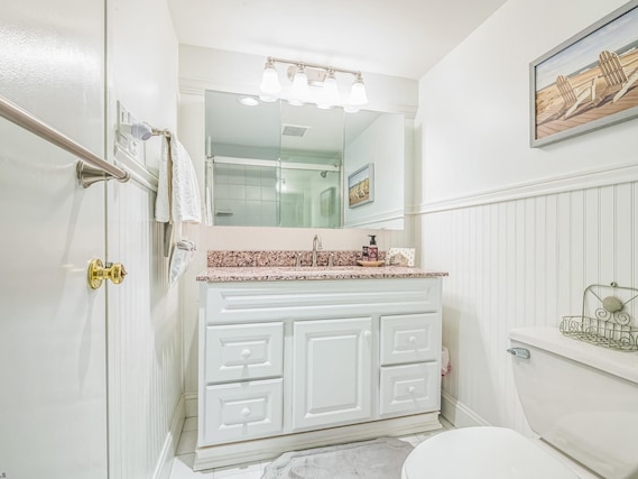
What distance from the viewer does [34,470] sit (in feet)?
1.73

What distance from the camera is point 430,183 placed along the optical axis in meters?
2.09

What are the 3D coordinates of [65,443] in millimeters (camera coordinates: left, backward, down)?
(468, -633, 379)

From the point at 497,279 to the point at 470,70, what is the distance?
1.14 meters

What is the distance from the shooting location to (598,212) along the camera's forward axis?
1.10m

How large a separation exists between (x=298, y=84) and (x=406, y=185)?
96 centimetres

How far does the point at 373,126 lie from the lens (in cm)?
218

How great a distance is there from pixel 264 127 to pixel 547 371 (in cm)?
184

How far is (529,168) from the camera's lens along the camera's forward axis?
54.1 inches

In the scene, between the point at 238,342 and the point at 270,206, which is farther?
the point at 270,206

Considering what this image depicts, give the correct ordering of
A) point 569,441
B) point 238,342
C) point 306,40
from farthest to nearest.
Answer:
point 306,40 → point 238,342 → point 569,441

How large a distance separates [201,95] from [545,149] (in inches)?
71.2

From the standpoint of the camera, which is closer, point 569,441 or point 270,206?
point 569,441

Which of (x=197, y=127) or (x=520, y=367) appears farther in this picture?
(x=197, y=127)

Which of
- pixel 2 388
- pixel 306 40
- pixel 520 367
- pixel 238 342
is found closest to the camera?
pixel 2 388

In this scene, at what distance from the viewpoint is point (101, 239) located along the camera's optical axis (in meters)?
0.81

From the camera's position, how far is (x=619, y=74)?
1.02 m

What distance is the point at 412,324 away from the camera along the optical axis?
5.50ft

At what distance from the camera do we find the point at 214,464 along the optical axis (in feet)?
4.97

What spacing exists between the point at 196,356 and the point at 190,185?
3.65ft

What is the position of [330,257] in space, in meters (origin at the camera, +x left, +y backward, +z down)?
(-0.08, -2.11, 0.12)

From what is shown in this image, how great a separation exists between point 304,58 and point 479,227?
1.42 metres

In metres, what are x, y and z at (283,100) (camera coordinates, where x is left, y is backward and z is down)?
(0.22, -2.03, -0.86)
